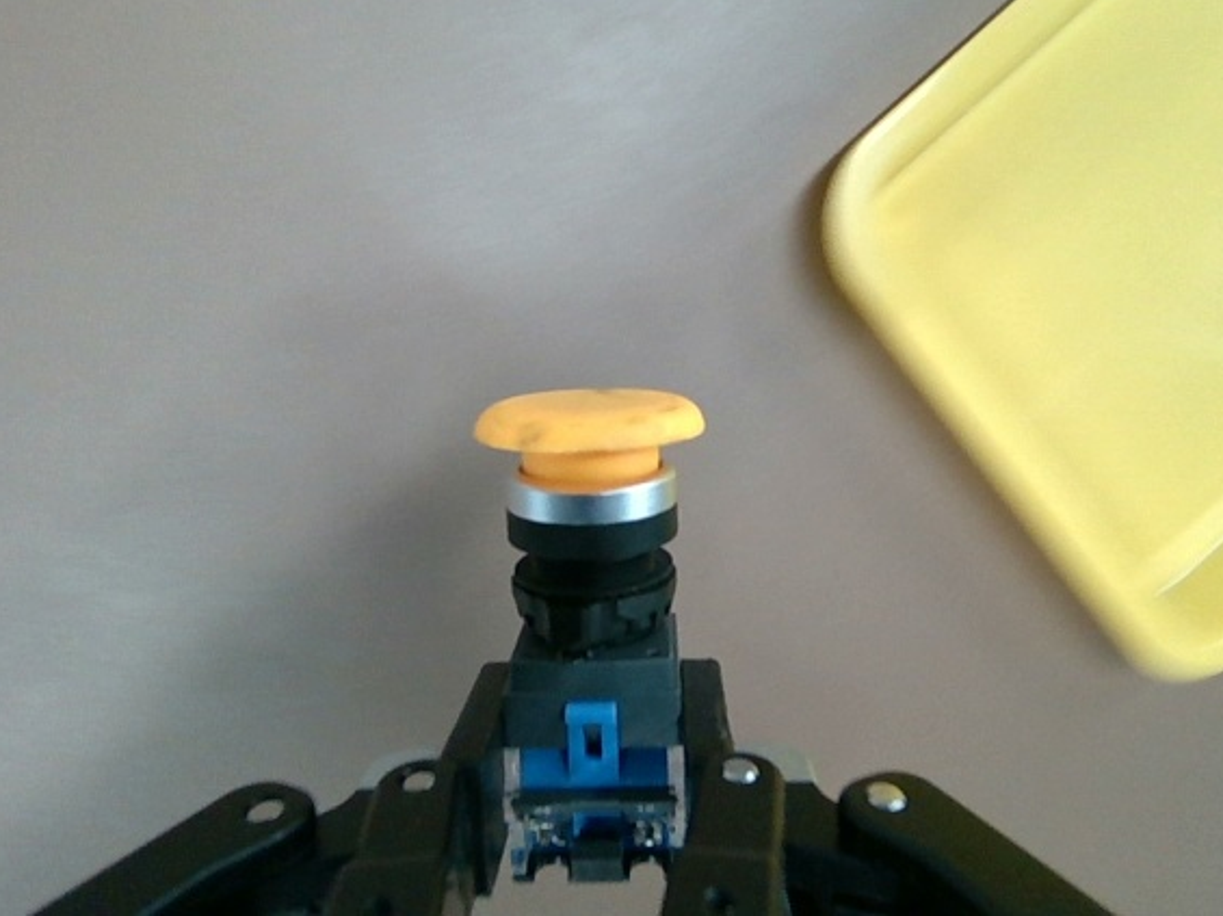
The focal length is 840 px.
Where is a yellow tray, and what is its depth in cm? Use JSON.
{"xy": [1085, 232], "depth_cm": 32.2}
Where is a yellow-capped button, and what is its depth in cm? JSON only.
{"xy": [579, 440], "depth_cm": 12.8}
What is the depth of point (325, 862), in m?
0.11
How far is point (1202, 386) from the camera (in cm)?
34.2
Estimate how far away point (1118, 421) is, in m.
0.34
